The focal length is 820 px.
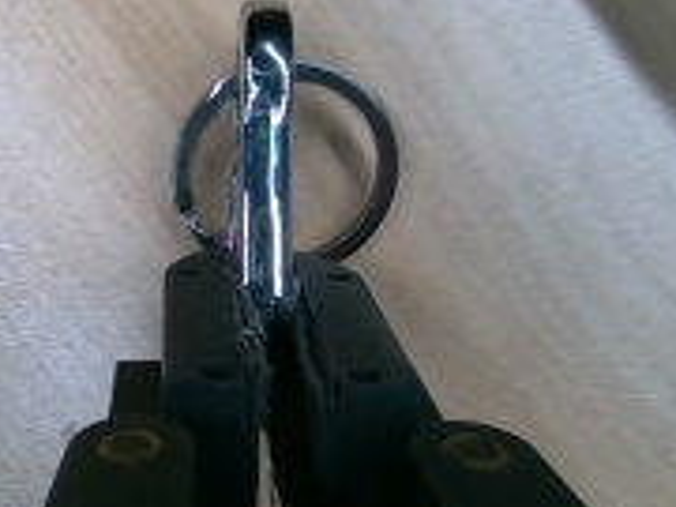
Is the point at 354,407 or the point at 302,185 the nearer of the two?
the point at 354,407

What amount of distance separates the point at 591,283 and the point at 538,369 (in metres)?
0.014

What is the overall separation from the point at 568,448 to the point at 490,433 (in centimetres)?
5.0

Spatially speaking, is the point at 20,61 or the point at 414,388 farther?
the point at 20,61

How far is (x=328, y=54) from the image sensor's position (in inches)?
4.64

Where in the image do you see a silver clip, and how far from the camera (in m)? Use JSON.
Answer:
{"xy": [264, 125], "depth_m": 0.093}

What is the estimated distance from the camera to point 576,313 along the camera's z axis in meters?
0.126

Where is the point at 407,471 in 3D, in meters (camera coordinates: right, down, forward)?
(0.006, 0.020, 0.078)

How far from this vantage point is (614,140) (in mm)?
124

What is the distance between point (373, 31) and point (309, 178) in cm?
2.3

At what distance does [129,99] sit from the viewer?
0.115 m

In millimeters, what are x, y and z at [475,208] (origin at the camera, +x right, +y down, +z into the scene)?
(19, -6, 122)

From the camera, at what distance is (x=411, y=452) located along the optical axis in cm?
7.8

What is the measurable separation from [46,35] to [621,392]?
0.321 feet

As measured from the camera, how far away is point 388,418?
3.20 inches

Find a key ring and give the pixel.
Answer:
(381, 163)

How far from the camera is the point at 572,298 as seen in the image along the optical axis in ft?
0.411

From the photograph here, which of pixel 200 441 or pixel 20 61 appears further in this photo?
pixel 20 61

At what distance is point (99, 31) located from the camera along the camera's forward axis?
0.113 metres
